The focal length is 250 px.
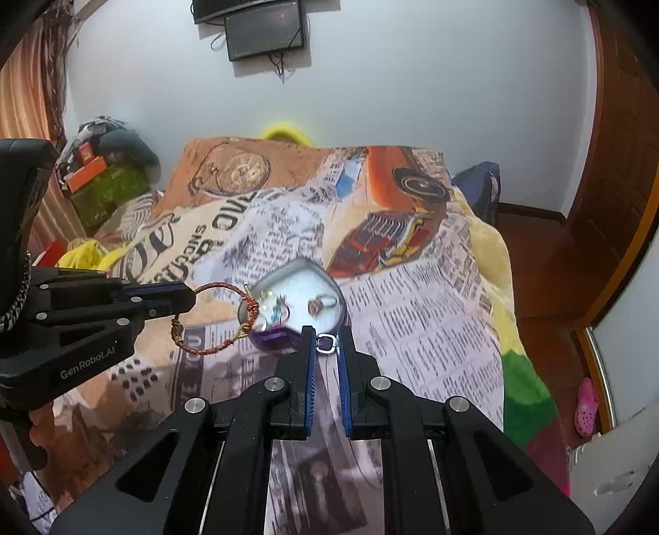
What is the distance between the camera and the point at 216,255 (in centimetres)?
29.5

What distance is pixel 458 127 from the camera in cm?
108.6

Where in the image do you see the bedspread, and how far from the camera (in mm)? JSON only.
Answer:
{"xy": [419, 312], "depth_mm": 236}

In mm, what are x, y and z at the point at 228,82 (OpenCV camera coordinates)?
(-503, -1031, 1028)

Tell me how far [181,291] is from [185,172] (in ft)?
1.94

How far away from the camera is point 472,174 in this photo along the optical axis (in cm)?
111.4

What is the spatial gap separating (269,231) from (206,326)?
146 millimetres

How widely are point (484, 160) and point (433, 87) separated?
0.54m

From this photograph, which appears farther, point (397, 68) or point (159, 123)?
point (159, 123)

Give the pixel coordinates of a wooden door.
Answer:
[626,136]

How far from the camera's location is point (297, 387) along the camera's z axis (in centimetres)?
8.0

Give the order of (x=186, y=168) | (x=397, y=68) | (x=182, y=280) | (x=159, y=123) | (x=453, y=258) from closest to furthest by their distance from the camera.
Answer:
(x=182, y=280) < (x=453, y=258) < (x=186, y=168) < (x=397, y=68) < (x=159, y=123)

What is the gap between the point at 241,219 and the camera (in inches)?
13.69

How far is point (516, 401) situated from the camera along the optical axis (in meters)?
0.15

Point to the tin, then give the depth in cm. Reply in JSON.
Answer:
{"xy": [288, 273], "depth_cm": 26.8}

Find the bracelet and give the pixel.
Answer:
(214, 319)

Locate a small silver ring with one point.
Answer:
(325, 343)

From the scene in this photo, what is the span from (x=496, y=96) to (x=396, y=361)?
153.8 cm

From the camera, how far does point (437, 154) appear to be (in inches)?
24.24

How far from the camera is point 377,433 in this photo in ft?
0.21

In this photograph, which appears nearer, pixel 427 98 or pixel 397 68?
pixel 397 68

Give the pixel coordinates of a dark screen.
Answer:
(265, 30)

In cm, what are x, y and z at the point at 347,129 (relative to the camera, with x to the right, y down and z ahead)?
(14.1, -76.5, 119.9)
